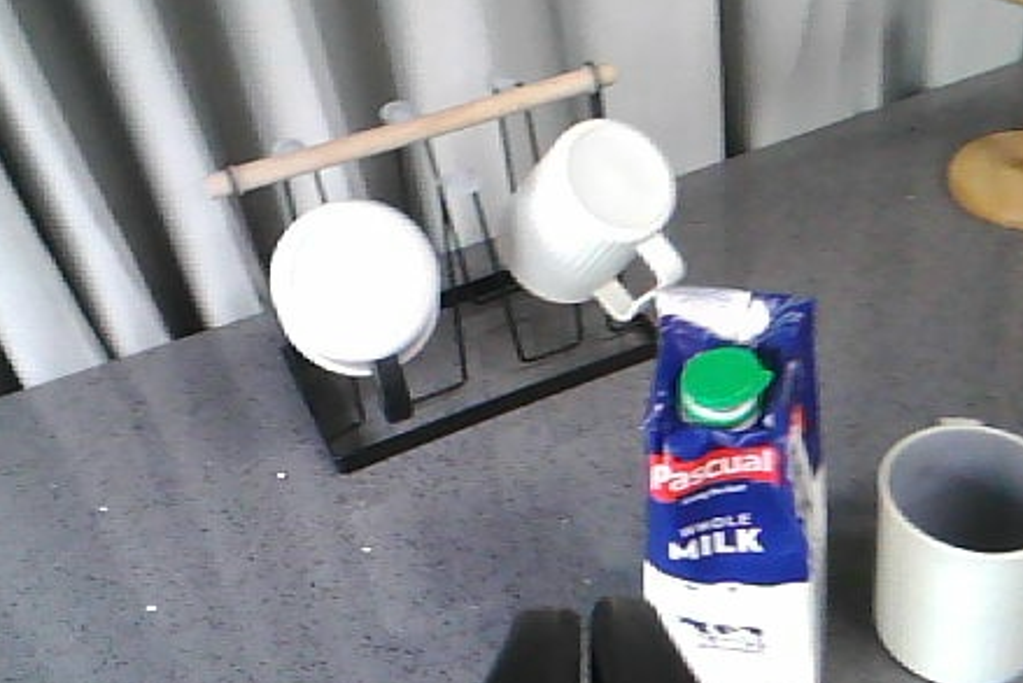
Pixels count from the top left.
Query: From the camera's view, does putting your hand on the right side of the green cap at column 723, row 381 and pushing move the green cap at column 723, row 381 toward the cup?
Result: no
Query: Is the green cap at column 723, row 381's pixel column index in the image lower than the cup's?
Result: yes
Query: Which is more likely to get stuck when fed through a small hole, the cup or the green cap at column 723, row 381?
Result: the cup
Query: If a slot were cut just big enough for the green cap at column 723, row 381 to pass through lying flat, could the cup also pass through it?
Result: no
